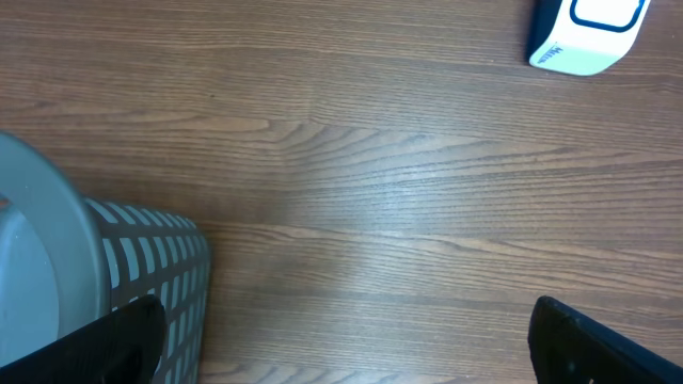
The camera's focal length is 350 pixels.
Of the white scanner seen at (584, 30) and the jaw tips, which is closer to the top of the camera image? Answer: the white scanner seen at (584, 30)
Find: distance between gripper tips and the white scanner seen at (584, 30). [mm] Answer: about 426 millimetres
